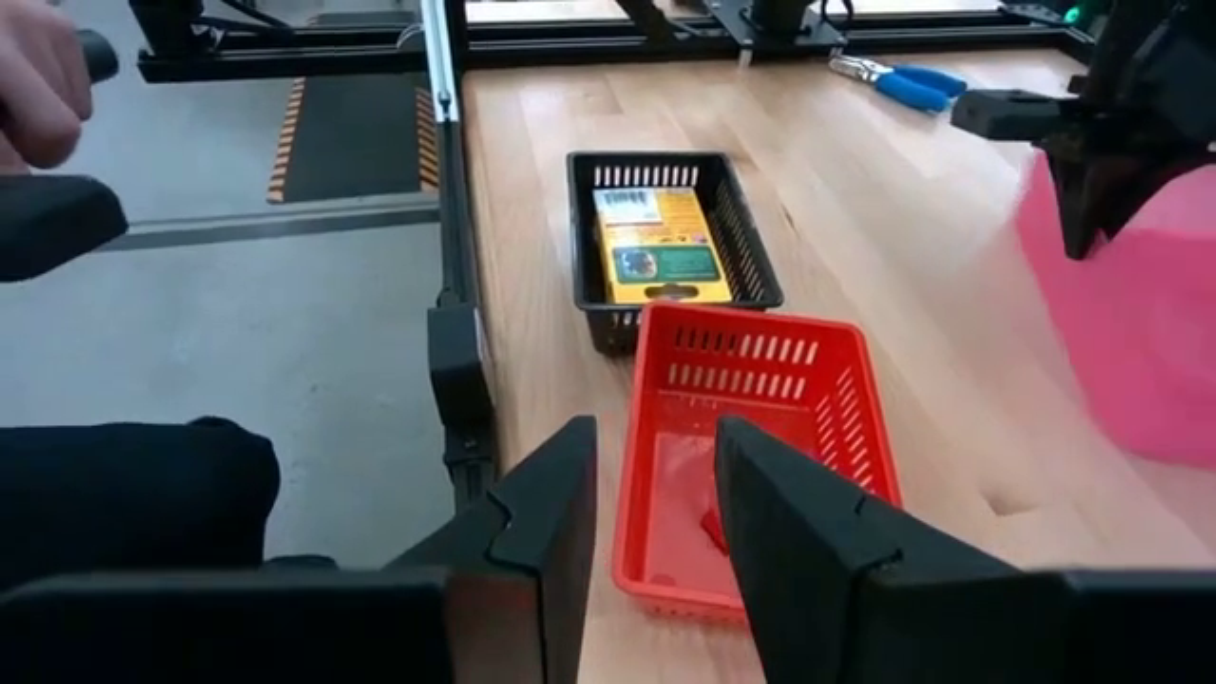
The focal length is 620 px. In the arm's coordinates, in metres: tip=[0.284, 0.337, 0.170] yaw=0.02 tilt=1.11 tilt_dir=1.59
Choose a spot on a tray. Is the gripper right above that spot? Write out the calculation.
Tray: at (1140, 323)
Where the gripper would land: below the picture
Gap right in the picture ≈ 0.285 m
Gap up in the picture ≈ 0.176 m
Picture right, in the arm's axes = (cos(yaw), sin(yaw)) = (cos(0.02), sin(0.02)) = (1.000, 0.020)
Picture up, in the arm's axes = (-sin(yaw), cos(yaw)) = (-0.020, 1.000)
Move = gap right × picture right + gap up × picture up = 0.285 × (1.000, 0.020) + 0.176 × (-0.020, 1.000) = (0.281, 0.182) m
Goal = tip + move = (0.284, 0.337) + (0.281, 0.182) = (0.565, 0.519) m
Length of the move = √(0.281² + 0.182²) = 0.335 m
Lined up (within 0.02 m)? 0.335 ≥ 0.02, so no
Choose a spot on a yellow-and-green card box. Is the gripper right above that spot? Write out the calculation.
Yellow-and-green card box: at (656, 244)
Where the gripper would land: below the picture
Gap right in the picture ≈ 0.022 m
Gap up in the picture ≈ 0.250 m
Picture right, in the arm's axes = (cos(yaw), sin(yaw)) = (cos(0.02), sin(0.02)) = (1.000, 0.020)
Picture up, in the arm's axes = (-sin(yaw), cos(yaw)) = (-0.020, 1.000)
Move = gap right × picture right + gap up × picture up = 0.022 × (1.000, 0.020) + 0.250 × (-0.020, 1.000) = (0.017, 0.250) m
Goal = tip + move = (0.284, 0.337) + (0.017, 0.250) = (0.301, 0.587) m
Length of the move = √(0.017² + 0.250²) = 0.251 m
Lined up (within 0.02 m)? 0.251 ≥ 0.02, so no
